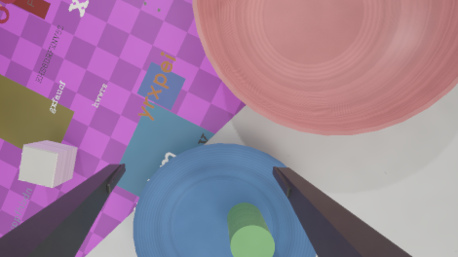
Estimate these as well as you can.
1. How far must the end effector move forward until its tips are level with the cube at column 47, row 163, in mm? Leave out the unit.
72
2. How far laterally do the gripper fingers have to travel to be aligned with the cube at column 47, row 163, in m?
0.122 left
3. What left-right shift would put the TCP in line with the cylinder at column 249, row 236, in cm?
3.6 right
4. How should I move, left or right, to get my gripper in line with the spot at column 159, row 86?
left
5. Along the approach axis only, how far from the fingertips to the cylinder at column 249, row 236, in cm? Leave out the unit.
3.9
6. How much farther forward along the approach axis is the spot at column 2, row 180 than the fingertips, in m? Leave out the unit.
0.099
